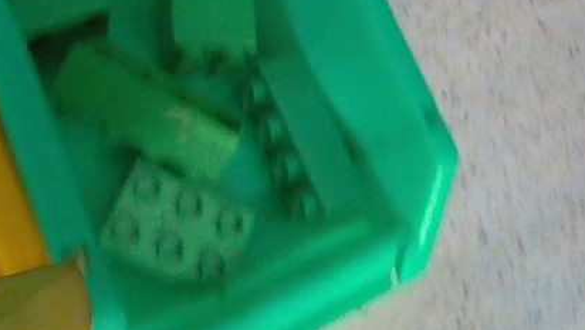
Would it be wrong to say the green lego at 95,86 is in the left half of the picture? no
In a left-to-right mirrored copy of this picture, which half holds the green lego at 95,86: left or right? right
